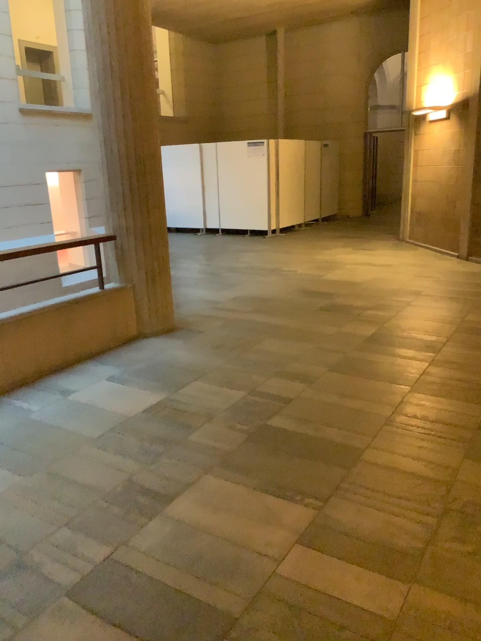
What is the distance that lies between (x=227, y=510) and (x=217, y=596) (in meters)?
0.47

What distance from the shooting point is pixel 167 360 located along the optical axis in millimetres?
4172

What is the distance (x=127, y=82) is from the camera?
4234mm

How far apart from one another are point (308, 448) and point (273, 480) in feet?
1.17

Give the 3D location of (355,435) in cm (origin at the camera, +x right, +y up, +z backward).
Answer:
(64, -67, -292)

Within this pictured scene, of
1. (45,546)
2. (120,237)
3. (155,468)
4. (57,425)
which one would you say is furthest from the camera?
(120,237)

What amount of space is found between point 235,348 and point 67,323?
134 cm

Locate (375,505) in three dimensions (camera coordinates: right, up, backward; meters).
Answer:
(0.59, -0.83, -2.32)

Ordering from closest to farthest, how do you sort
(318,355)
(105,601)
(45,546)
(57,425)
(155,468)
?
1. (105,601)
2. (45,546)
3. (155,468)
4. (57,425)
5. (318,355)

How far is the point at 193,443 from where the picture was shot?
9.59ft

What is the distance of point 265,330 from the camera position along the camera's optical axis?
4.76m

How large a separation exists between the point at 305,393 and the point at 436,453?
0.99m

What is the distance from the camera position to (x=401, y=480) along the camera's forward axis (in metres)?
2.49

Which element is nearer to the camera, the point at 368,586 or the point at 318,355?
the point at 368,586

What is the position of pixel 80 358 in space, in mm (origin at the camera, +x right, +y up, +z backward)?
(-1260, -353, -4223)

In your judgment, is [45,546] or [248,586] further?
[45,546]

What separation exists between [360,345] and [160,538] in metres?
2.60

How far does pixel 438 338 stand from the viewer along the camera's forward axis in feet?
14.6

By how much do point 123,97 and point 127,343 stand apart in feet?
6.60

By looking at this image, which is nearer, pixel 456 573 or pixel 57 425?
pixel 456 573

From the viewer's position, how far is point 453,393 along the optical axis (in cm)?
342

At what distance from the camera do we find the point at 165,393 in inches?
141

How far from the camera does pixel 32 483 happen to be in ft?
8.43
